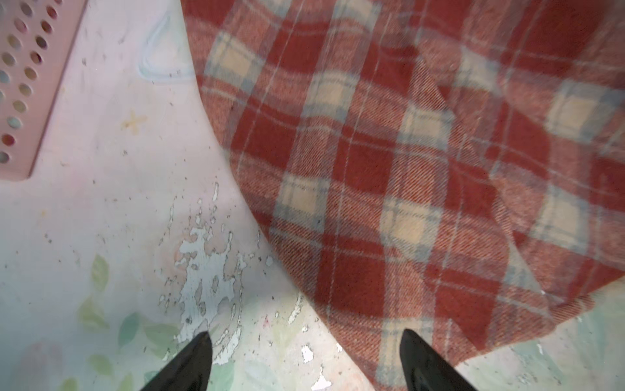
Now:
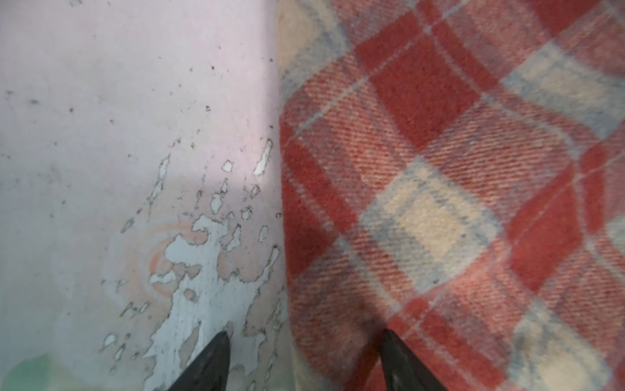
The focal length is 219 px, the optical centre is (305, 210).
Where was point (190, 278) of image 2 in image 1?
[193, 258]
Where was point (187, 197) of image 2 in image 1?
[184, 221]
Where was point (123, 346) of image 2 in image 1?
[168, 300]
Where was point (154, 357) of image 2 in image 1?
[183, 302]
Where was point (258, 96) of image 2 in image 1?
[207, 165]
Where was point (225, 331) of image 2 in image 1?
[214, 281]
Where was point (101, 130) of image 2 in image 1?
[143, 203]
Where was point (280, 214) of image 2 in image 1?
[229, 215]
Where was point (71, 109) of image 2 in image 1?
[130, 198]
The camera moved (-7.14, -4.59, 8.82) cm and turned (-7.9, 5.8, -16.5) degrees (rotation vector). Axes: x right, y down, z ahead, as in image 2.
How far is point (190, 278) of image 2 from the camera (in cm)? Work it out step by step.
Same point in image 1: (193, 258)
Lens distortion: small
With the camera's turn undone = (193, 258) rotated by (7.9, -5.8, 16.5) degrees = (160, 191)
Parallax in y = 191 - 278 = -87 px
Pixels from centre = 191 - 210 = -19 px
Depth = (focal length * move down - pixels from centre * move ahead) / parallax = (219 * (-4.59) - (-19) * 8.82) / (-87) = (-1005.21 - (-167.58)) / (-87) = -837.63 / (-87) = 9.6 cm
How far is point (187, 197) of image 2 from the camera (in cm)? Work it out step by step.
Same point in image 1: (184, 221)
Lens distortion: small
With the camera's turn undone = (184, 221) rotated by (7.9, -5.8, 16.5) degrees = (158, 150)
Parallax in y = 150 - 197 = -47 px
Pixels from centre = 150 - 210 = -60 px
Depth = (focal length * move down - pixels from centre * move ahead) / parallax = (219 * (-4.59) - (-60) * 8.82) / (-47) = (-1005.21 - (-529.2)) / (-47) = -476.01 / (-47) = 10.1 cm
